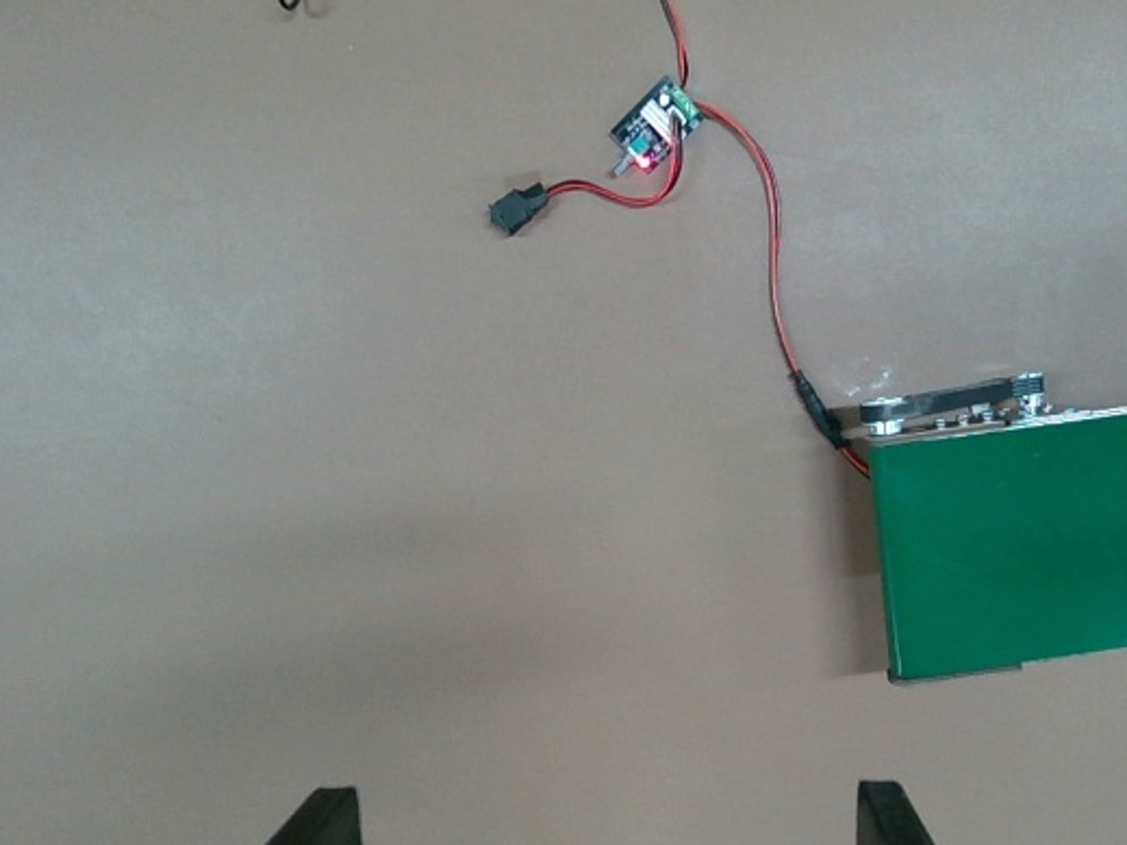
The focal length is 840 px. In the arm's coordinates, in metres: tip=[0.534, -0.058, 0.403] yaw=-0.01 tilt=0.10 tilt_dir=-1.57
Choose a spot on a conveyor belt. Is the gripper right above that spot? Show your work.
Conveyor belt: pixel (1117, 528)
Where the gripper would land: (650, 464)
Gap right in the picture ~ 0.283 m
Gap up in the picture ~ -0.036 m
Picture right, in the arm's axes = (cos(yaw), sin(yaw)) = (cos(-0.01), sin(-0.01)) = (1.000, -0.010)
Picture up, in the arm's axes = (-sin(yaw), cos(yaw)) = (0.010, 1.000)
Move = gap right * picture right + gap up * picture up = 0.283 * (1.000, -0.010) + (-0.036) * (0.010, 1.000) = (0.283, -0.039) m
New position = tip + move = (0.534, -0.058) + (0.283, -0.039) = (0.817, -0.097) m
Length of the move = sqrt(0.283**2 + (-0.039)**2) = 0.286 m
Lined up (within 0.02 m)? 0.286 >= 0.02, so no
